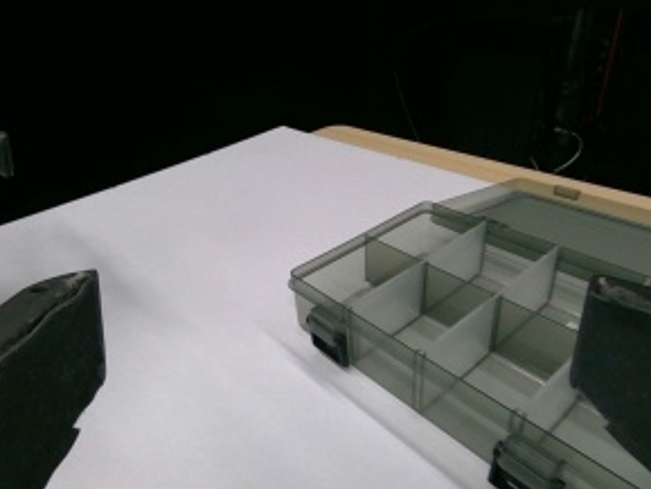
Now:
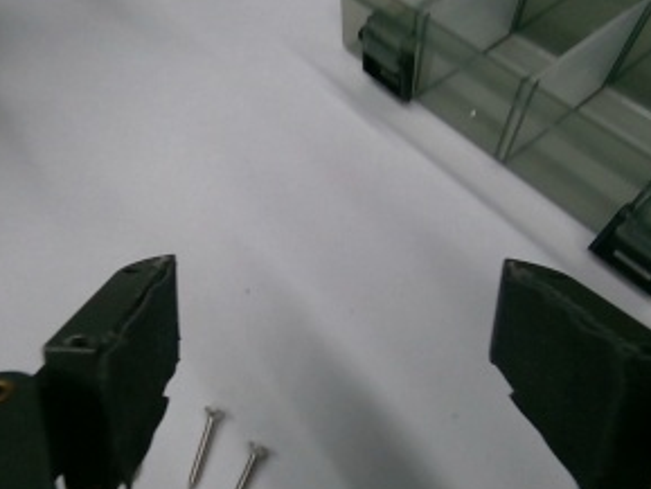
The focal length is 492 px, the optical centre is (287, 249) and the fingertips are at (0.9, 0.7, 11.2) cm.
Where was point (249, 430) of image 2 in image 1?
out of view
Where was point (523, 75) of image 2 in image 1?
[415, 350]
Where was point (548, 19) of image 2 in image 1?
[448, 303]
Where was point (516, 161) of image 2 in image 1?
[431, 410]
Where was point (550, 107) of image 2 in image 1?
[436, 371]
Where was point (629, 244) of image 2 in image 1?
[510, 473]
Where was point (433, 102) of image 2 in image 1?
[365, 367]
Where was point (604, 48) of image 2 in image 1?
[475, 328]
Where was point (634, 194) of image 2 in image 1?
[505, 433]
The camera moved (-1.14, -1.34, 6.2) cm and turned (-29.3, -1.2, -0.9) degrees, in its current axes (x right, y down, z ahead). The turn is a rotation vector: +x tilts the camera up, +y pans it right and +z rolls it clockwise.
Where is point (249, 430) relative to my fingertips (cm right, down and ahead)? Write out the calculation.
In image 1: out of view, so can't triangulate
Depth ≈ 15.2 cm
Right of the camera = (x − centre x) × depth ÷ focal length = (249 − 287) × 15.2 ÷ 492 = -1.2 cm
Down from the camera = (y − centre y) × depth ÷ focal length = (430 − 249) × 15.2 ÷ 492 = 5.6 cm
From the fingertips = (right, down, depth) − fingertips = (-1.2, 5.6, 15.2) − (0.9, 0.7, 11.2) = (-2.1, 4.9, 4.0) cm
Would the fingertips close on that exact spot? no
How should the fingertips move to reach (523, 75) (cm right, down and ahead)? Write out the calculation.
In image 1: (415, 350)
Lens distortion: small
Without the rotation = (415, 350) rotated by (29.3, 1.2, 0.9) degrees = (430, 94)
Shift in x = 430 − 523 = -93 px
Pixels from centre = 430 − 287 = 143 px
Depth = (focal length × move right − pixels from centre × move ahead) ÷ shift = (492 × (-1.14) − 143 × 6.2) ÷ (-93) = (-560.88 − 886.6) ÷ (-93) = -1447.48 ÷ (-93) = 15.6 cm
Right of the camera = (x − centre x) × depth ÷ focal length = (523 − 287) × 15.6 ÷ 492 = 7.5 cm
Down from the camera = (y − centre y) × depth ÷ focal length = (75 − 249) × 15.6 ÷ 492 = -5.5 cm
From the fingertips = (right, down, depth) − fingertips = (7.5, -5.5, 15.6) − (0.9, 0.7, 11.2) = (6.6, -6.2, 4.4) cm
Would the fingertips close on that exact spot? no
